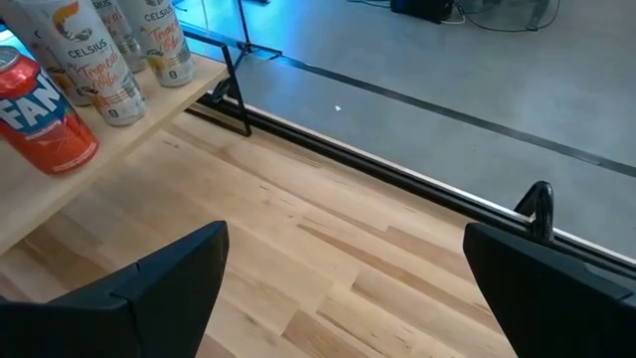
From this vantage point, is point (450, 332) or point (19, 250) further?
point (19, 250)

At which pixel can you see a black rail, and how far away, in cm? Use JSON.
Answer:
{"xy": [401, 183], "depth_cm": 51.1}

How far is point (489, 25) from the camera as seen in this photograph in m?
2.546

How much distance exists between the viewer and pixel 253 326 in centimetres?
39.0

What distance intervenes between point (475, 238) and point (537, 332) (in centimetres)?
3.1

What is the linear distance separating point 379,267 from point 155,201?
364mm

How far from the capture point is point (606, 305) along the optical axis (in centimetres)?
6.1

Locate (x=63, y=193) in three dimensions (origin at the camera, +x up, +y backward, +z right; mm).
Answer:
(-16, -341, -281)

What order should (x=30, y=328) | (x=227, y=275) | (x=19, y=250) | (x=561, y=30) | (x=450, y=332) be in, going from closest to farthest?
(x=30, y=328), (x=450, y=332), (x=227, y=275), (x=19, y=250), (x=561, y=30)

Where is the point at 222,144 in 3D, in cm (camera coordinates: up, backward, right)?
(6.2, -58.8, -18.7)

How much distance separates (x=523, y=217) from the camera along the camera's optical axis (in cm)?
46.1

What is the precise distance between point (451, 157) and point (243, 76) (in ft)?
4.839

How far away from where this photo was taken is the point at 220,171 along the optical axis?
549mm

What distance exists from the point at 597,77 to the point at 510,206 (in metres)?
1.368

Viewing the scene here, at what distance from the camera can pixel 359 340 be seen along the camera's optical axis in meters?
0.377

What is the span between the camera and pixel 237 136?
1.968 feet

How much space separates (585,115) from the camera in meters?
1.877

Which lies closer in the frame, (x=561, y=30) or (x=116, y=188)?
(x=116, y=188)
